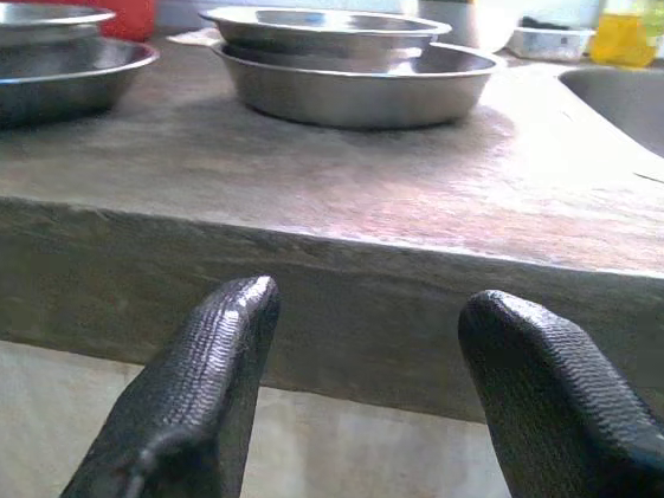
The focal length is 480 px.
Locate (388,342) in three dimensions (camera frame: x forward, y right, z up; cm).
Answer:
(17.3, 2.1, -3.4)

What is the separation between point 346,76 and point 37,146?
0.151 m

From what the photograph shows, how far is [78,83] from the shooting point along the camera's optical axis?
24.2 centimetres

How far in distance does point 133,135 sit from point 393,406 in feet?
0.601

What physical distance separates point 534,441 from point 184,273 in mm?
137

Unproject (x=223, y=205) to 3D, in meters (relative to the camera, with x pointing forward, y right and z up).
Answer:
(0.177, -0.040, 0.016)

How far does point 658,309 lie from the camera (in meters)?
0.147

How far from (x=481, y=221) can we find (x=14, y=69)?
0.229 metres

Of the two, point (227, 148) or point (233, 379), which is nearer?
point (233, 379)

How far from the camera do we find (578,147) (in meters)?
0.264

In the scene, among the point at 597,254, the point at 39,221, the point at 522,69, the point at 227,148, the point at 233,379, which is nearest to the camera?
the point at 233,379

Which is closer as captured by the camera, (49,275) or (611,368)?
(611,368)

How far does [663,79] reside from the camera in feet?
1.798

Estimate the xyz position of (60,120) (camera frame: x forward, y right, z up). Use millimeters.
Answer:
(260, -146, 69)

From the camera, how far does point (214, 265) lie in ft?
0.564

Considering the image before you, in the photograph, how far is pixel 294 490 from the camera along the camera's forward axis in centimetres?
26.6

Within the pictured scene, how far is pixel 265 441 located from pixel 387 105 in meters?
0.187

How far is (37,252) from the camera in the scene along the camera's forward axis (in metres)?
0.187

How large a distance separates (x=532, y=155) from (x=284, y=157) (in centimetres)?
12.8

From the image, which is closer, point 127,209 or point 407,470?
point 127,209

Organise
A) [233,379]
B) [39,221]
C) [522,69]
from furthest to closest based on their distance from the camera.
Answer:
1. [522,69]
2. [39,221]
3. [233,379]

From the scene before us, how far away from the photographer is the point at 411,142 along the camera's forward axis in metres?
0.256

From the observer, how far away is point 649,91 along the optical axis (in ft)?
1.816
